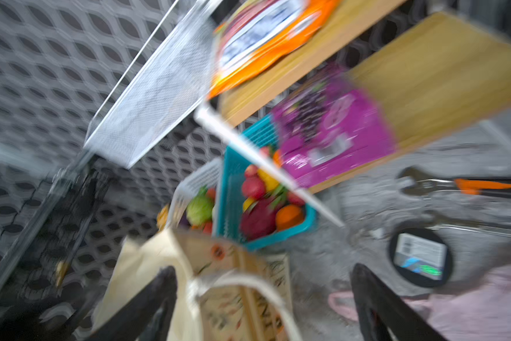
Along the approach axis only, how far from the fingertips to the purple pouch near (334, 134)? 166 mm
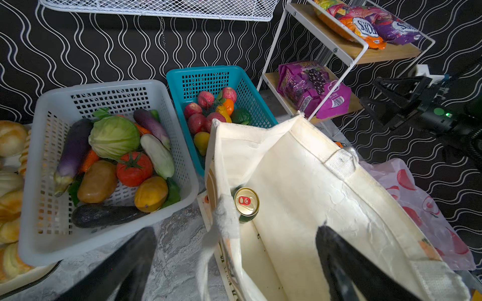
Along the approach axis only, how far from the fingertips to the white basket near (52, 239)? 124 mm
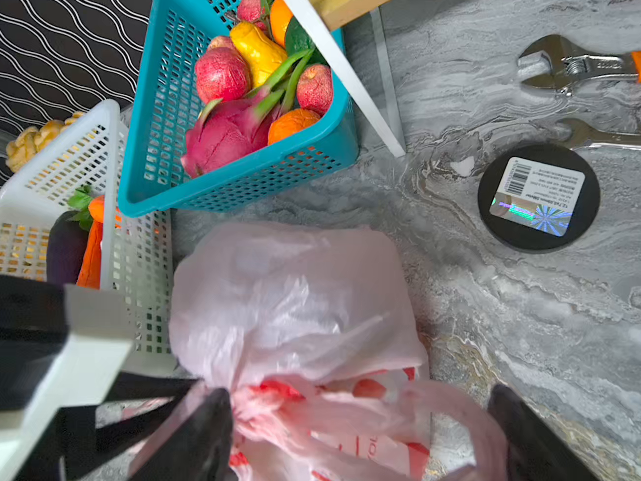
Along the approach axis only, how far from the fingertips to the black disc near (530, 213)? 159 mm
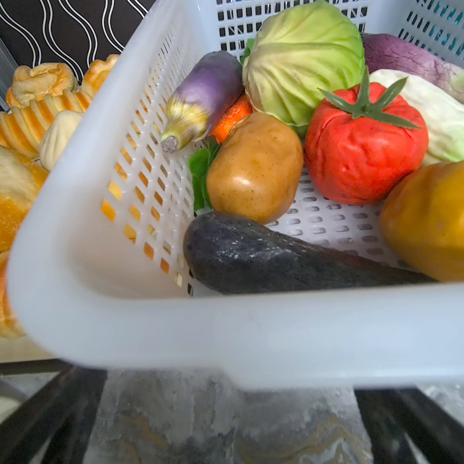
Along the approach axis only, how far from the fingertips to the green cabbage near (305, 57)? 167 mm
